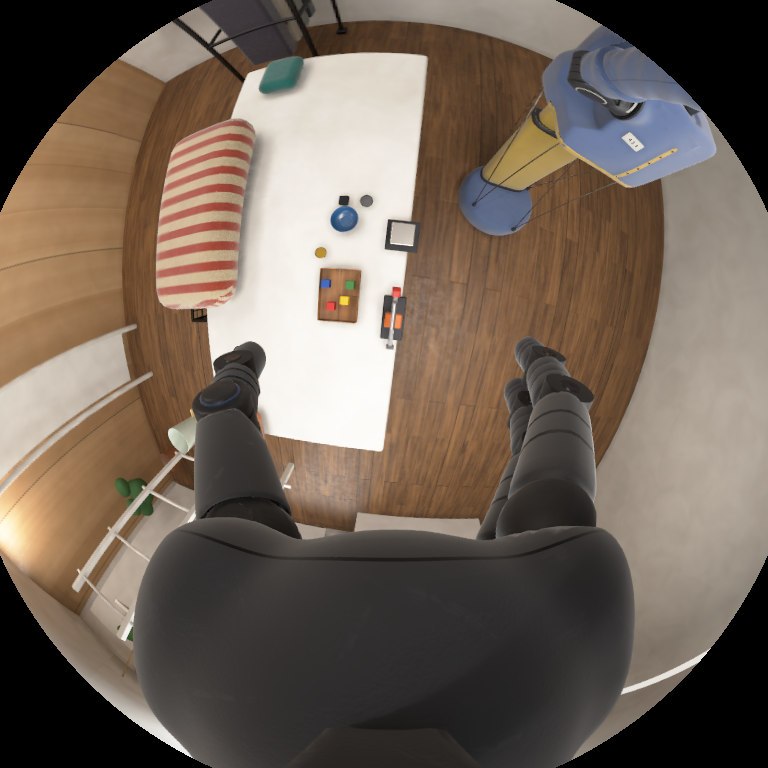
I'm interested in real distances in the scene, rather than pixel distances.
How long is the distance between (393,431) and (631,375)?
9.211 feet

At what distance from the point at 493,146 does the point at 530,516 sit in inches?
94.28

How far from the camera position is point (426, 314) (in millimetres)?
1847

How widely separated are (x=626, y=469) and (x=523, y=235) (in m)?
2.843

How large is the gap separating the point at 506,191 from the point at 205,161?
1792 mm

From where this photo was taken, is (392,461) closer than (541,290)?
No

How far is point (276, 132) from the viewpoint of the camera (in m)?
0.727

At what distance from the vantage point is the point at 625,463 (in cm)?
194.1

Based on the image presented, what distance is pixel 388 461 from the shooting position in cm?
242.0

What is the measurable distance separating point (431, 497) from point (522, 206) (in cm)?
288.1

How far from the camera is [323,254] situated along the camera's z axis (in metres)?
0.996

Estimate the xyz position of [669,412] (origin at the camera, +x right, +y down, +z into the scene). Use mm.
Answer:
(2963, 296, 1398)

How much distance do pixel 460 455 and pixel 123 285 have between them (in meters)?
4.412

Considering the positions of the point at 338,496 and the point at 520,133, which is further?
the point at 338,496

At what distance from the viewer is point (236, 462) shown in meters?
0.060

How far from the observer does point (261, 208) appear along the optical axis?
35.72 inches

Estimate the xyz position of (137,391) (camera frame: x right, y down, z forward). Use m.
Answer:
(-3.353, 0.102, 2.285)

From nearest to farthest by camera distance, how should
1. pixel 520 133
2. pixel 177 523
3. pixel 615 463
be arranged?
1. pixel 520 133
2. pixel 615 463
3. pixel 177 523

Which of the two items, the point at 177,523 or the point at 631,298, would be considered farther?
the point at 177,523

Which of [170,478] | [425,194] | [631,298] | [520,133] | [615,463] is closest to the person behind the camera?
[520,133]

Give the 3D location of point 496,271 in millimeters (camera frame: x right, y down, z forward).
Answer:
(859, -859, 1675)

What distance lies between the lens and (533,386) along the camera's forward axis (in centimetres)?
10.2

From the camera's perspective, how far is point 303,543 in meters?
0.035
